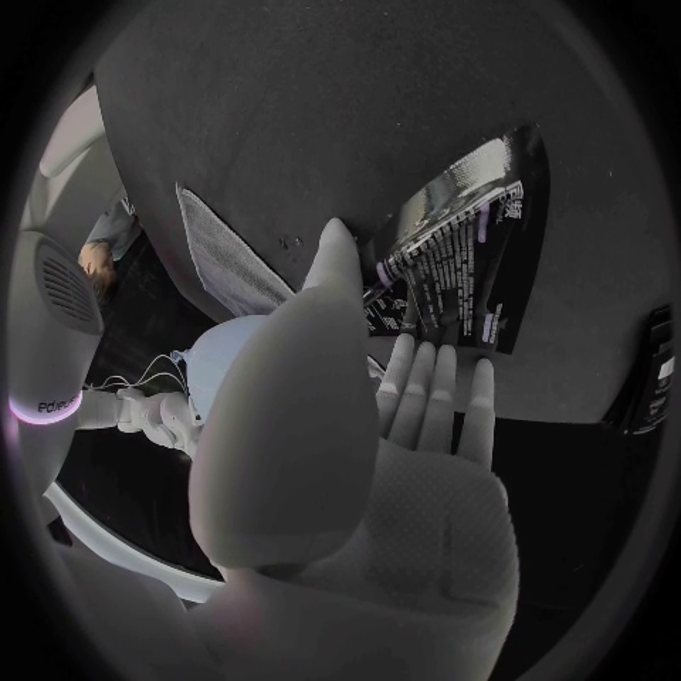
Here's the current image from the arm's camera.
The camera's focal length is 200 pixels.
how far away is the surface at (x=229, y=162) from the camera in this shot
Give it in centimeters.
Roughly 9.8 cm.
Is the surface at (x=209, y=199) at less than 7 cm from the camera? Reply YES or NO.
NO.
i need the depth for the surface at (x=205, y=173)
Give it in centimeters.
Roughly 10.9 cm.
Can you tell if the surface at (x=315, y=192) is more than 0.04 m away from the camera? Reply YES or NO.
YES.
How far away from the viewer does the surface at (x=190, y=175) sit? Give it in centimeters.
Roughly 11.3 cm.
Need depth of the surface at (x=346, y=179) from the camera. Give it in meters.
Roughly 0.088 m.
